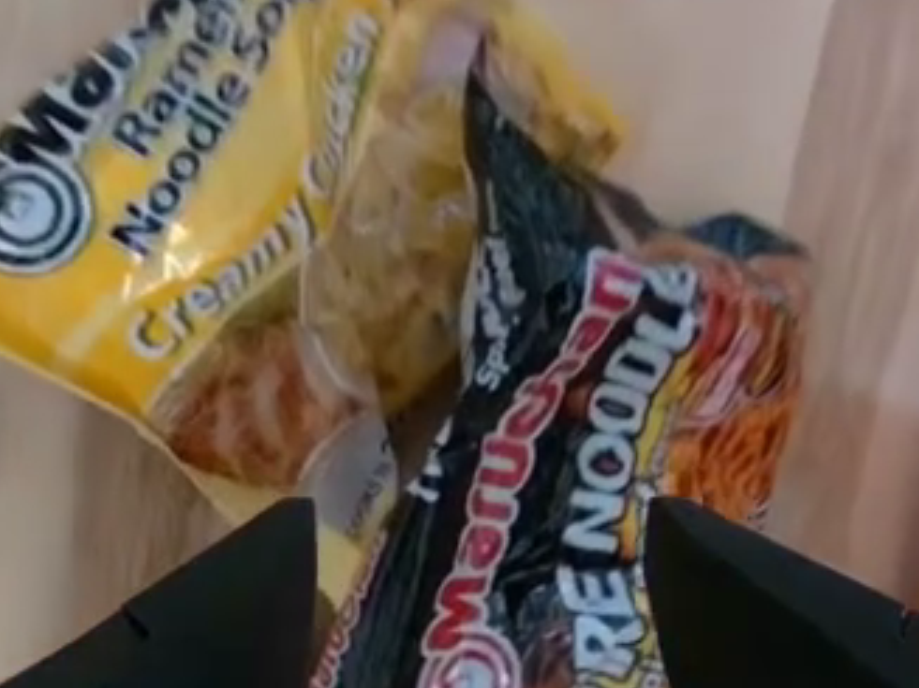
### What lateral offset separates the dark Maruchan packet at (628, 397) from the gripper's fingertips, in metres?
From here, 0.037m right.

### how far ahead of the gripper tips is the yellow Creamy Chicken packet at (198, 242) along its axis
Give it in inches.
Looks like 3.1in.

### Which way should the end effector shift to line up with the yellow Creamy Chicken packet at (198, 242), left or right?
Left.

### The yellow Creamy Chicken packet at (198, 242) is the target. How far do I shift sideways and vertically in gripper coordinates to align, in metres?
Move 0.049m left and 0.020m up.

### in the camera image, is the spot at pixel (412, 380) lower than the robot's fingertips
No.

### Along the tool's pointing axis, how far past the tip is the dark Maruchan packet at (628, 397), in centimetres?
Estimated 8.0cm.

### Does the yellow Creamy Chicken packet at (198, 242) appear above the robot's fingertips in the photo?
Yes.

